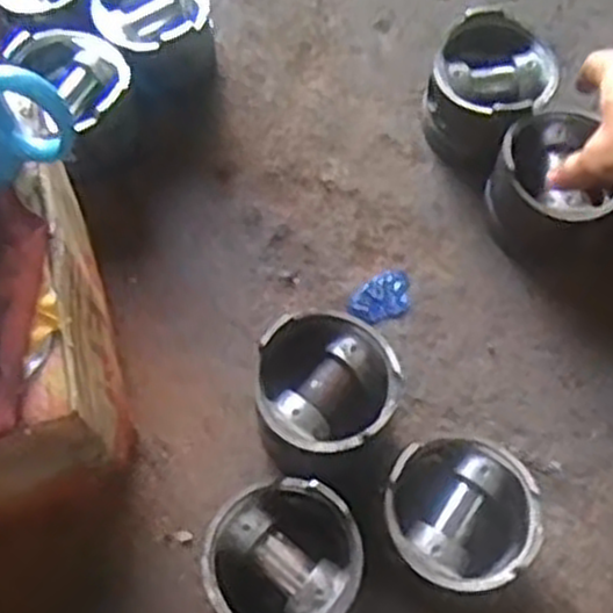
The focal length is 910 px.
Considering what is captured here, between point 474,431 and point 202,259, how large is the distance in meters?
0.242

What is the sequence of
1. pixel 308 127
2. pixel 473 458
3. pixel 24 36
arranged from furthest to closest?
1. pixel 308 127
2. pixel 24 36
3. pixel 473 458

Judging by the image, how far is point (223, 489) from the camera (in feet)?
2.095

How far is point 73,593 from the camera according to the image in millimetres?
613

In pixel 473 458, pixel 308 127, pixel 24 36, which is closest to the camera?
pixel 473 458

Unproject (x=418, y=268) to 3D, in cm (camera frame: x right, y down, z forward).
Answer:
(8.7, -2.9, 70.8)

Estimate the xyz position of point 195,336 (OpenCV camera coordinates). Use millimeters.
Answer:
(-83, 22, 679)

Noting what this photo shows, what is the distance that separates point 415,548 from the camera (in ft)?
1.821

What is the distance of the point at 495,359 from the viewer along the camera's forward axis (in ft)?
2.226

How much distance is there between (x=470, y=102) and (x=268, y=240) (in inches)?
7.33

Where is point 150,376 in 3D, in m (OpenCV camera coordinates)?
(-0.114, 0.051, 0.667)

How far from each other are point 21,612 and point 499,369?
0.371 m

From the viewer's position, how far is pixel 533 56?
0.700m

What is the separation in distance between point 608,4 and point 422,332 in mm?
362

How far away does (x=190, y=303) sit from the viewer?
0.692 metres

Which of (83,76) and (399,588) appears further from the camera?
(83,76)

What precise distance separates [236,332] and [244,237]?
0.081 meters

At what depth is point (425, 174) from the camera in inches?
29.18

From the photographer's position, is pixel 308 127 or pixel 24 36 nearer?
pixel 24 36

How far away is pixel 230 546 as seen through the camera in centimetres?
55.5

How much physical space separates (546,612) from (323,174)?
36.5cm

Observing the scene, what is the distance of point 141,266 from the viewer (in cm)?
70.3

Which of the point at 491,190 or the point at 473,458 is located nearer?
the point at 473,458
